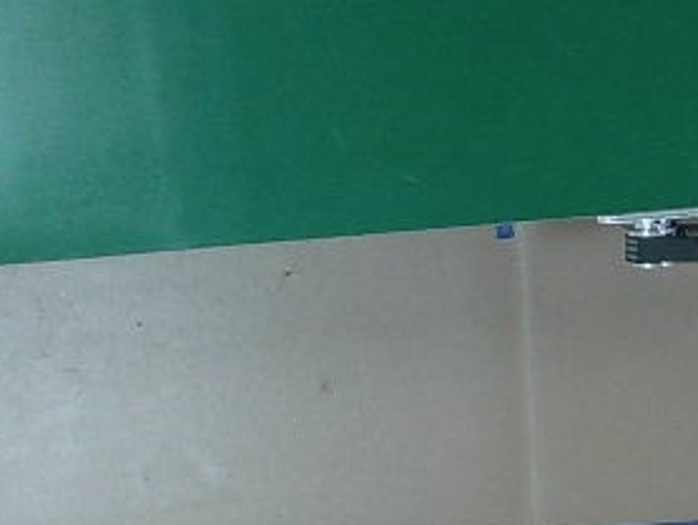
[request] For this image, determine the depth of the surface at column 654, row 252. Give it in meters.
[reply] 0.437 meters
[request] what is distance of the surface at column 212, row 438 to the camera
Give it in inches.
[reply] 20.2 inches
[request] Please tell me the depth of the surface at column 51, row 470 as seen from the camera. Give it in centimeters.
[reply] 52.3 centimeters
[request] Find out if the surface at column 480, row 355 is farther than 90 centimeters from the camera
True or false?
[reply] False
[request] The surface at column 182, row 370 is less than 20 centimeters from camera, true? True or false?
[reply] False
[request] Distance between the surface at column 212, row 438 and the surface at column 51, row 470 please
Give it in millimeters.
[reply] 73 millimeters
